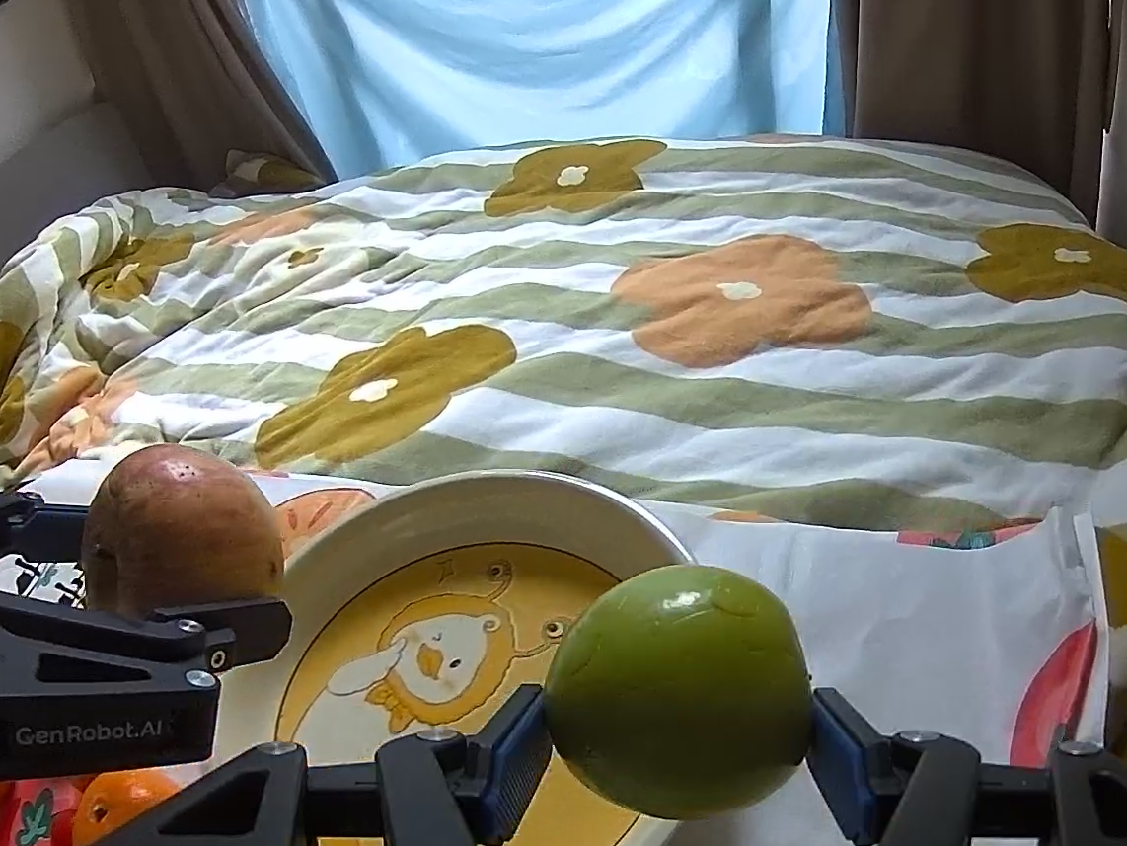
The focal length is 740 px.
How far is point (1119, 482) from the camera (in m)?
0.521
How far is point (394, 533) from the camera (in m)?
0.306
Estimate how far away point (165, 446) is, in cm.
17.8
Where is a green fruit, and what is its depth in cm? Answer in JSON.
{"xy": [681, 679], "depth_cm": 12.0}
